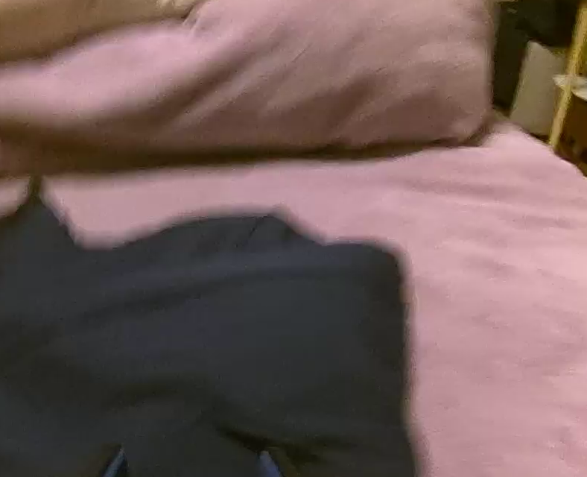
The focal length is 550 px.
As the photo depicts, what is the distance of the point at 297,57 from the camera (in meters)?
0.469

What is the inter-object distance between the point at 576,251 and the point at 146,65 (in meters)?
0.405

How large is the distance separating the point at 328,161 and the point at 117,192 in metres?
0.189

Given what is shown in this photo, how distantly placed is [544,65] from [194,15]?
1724 millimetres

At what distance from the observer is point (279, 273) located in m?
0.254

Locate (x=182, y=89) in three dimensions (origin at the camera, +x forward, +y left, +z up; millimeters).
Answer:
(478, 94, 135)

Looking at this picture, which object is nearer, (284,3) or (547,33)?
(284,3)

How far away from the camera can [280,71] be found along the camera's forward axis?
0.471m

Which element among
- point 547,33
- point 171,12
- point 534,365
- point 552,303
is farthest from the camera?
point 547,33

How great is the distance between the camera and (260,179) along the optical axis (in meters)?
0.474

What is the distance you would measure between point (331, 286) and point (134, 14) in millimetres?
437

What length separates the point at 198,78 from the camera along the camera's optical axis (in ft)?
1.564

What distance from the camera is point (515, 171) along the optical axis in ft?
1.588

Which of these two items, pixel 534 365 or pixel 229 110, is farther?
pixel 229 110

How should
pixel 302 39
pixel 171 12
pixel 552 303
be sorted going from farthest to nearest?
pixel 171 12, pixel 302 39, pixel 552 303

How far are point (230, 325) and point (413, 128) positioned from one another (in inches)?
13.50

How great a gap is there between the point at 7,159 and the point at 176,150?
0.183 meters

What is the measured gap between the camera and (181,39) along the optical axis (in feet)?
1.734

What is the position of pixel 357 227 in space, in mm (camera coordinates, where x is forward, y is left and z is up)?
(394, -46, 8)

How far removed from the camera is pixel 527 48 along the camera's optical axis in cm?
190.9

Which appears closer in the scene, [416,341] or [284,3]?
[416,341]

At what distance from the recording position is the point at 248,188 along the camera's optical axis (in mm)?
458

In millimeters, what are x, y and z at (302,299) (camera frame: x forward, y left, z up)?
(244, -4, -26)
